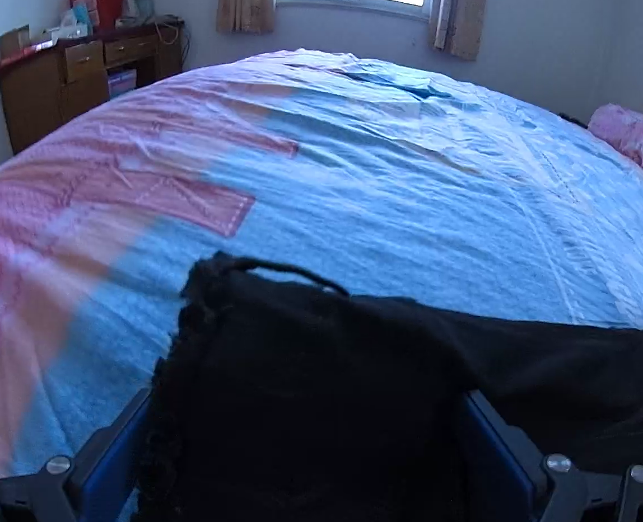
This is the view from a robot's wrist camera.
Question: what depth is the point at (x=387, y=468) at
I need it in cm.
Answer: Around 7.8 centimetres.

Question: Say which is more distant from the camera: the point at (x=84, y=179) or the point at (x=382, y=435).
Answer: The point at (x=84, y=179).

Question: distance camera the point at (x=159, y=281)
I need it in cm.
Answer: Around 14.9 centimetres.

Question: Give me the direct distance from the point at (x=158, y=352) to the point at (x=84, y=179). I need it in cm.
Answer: Around 16.4 centimetres.

